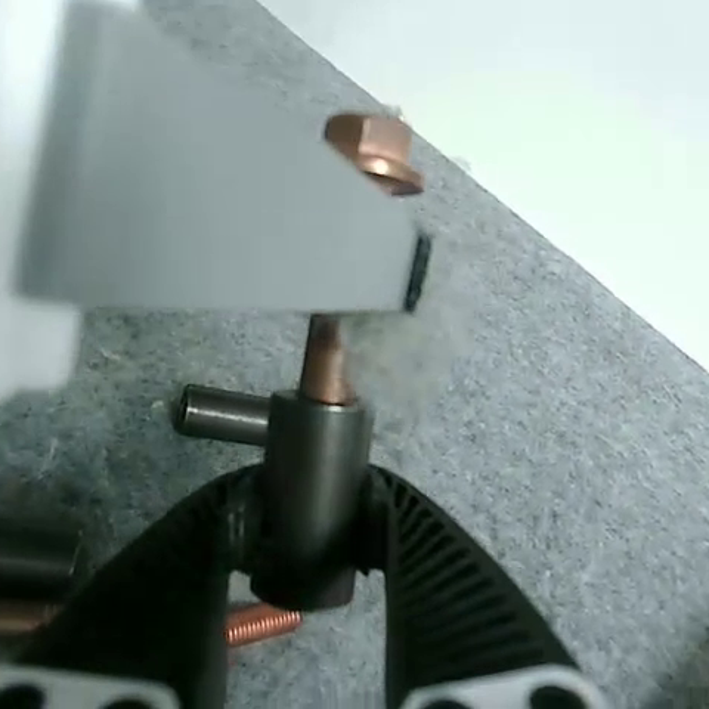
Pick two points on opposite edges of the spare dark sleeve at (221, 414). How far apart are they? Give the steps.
Physical size ≈ 1.6 cm
Edge pixels: (218, 439), (225, 391)
Size in the image = sqrt((225 - 218)^2 + (439 - 391)^2) = 49 px
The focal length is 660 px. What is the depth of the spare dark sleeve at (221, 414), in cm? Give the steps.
Depth = focal length * physical size / size in the image = 660 * 1.6 / 49 = 21.6 cm
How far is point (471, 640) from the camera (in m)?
0.082
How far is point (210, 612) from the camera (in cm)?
8.6
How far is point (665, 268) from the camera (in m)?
0.411
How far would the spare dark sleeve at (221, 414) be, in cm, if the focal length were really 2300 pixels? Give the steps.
Depth = focal length * physical size / size in the image = 2300 * 1.6 / 49 = 75.1 cm
